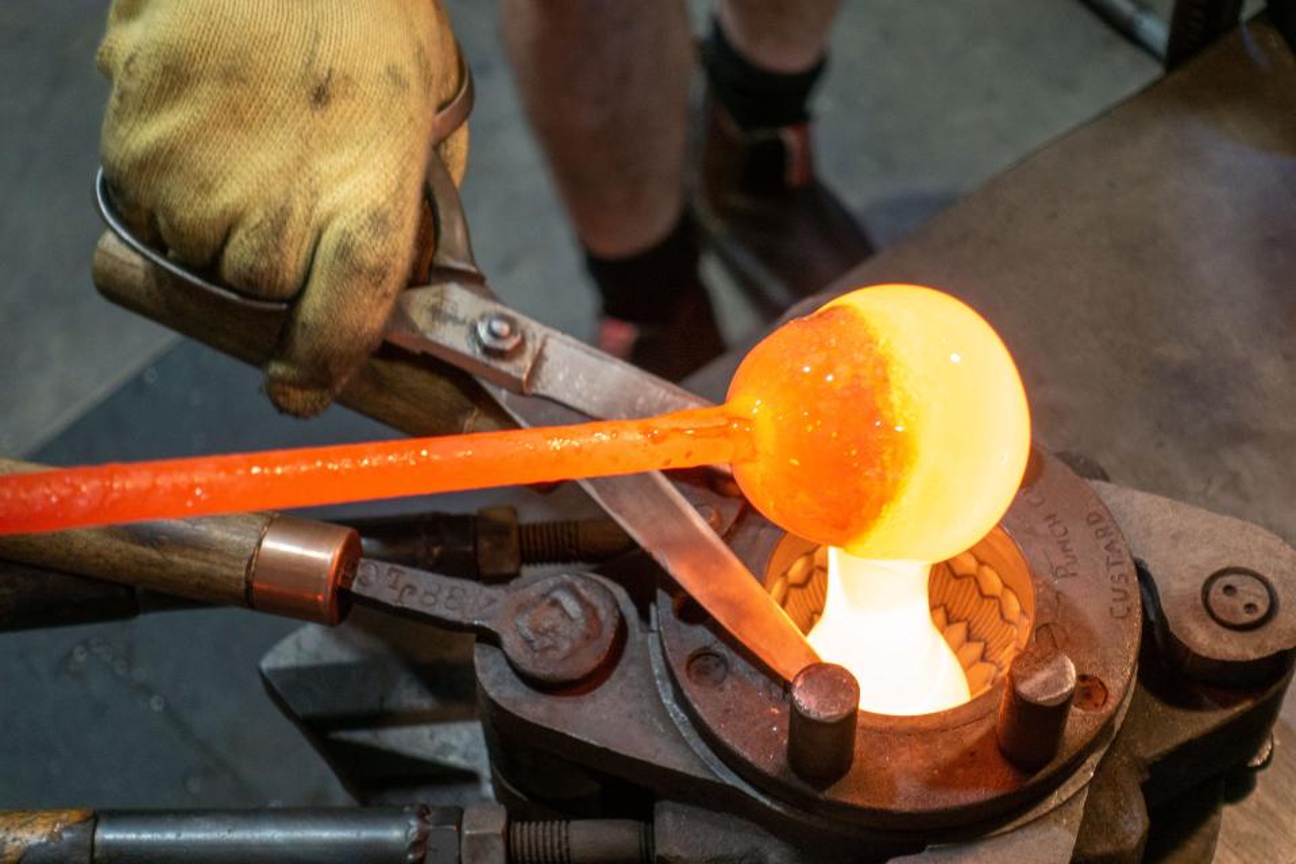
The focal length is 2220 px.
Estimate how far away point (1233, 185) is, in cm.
103.5
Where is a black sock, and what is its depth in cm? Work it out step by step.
Pixel: (755, 85)
Edge pixels: (702, 57), (809, 115)
Size in the image = sqrt((809 - 702)^2 + (115 - 57)^2) = 122 px
True size ≈ 7.9 cm
Distance from the camera = focal length * true size / size in the image = 2220 * 7.9 / 122 = 143.8 cm
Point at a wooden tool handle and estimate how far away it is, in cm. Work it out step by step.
Pixel: (259, 336)
Edge pixels: (93, 267), (510, 425)
Size in the image = sqrt((510 - 93)^2 + (425 - 267)^2) = 446 px
True size ≈ 18.0 cm
Distance from the camera = focal length * true size / size in the image = 2220 * 18.0 / 446 = 89.6 cm
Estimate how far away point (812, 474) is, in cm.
74.4
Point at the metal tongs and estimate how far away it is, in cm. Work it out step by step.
Pixel: (555, 400)
Edge pixels: (101, 173), (814, 654)
Size in the image = sqrt((814 - 101)^2 + (654 - 173)^2) = 860 px
True size ≈ 32.9 cm
Distance from the camera = focal length * true size / size in the image = 2220 * 32.9 / 860 = 84.9 cm
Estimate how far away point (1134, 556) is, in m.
0.834
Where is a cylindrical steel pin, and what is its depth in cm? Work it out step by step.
Pixel: (822, 722)
Edge pixels: (817, 783), (828, 663)
Size in the image = sqrt((828 - 817)^2 + (783 - 663)^2) = 121 px
True size ≈ 4.1 cm
Distance from the camera = focal length * true size / size in the image = 2220 * 4.1 / 121 = 75.2 cm
